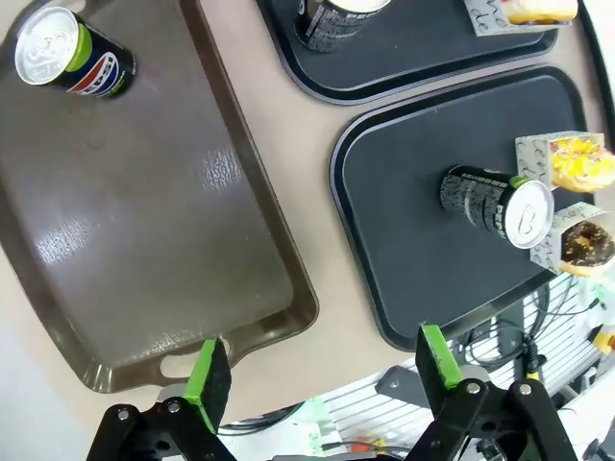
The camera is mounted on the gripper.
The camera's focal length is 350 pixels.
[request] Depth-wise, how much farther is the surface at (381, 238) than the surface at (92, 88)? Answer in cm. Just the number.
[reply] 12.9
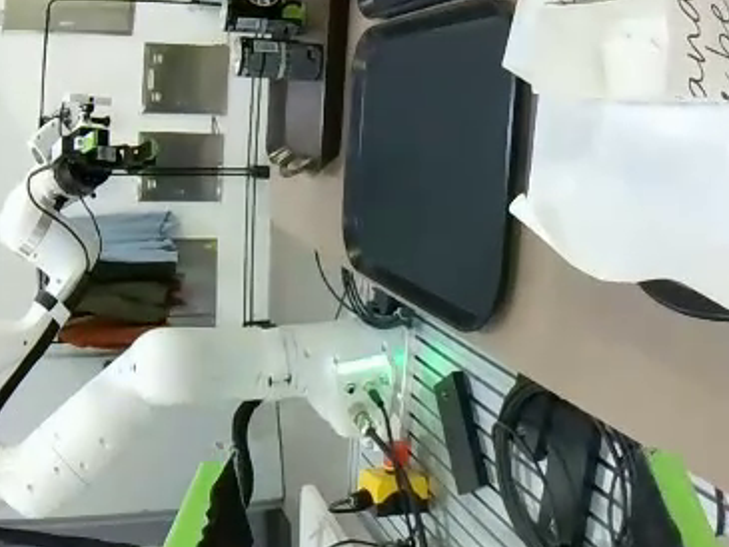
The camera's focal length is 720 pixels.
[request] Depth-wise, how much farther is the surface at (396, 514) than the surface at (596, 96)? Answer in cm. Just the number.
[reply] 63.7
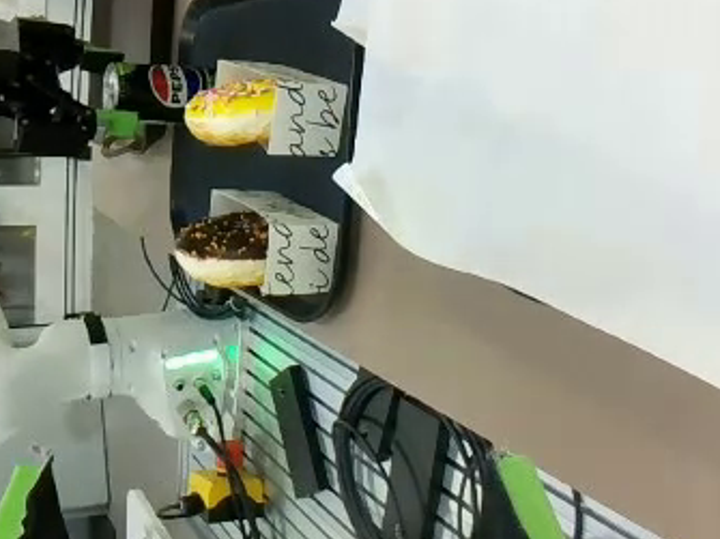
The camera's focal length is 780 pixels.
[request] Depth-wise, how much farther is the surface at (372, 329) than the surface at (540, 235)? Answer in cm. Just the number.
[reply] 15.7
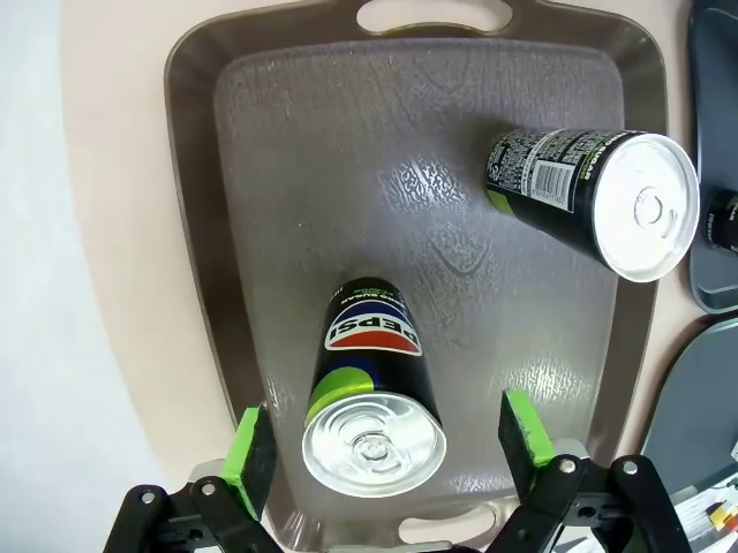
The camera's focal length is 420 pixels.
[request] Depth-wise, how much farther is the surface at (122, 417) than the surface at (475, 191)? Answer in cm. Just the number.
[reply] 4.8
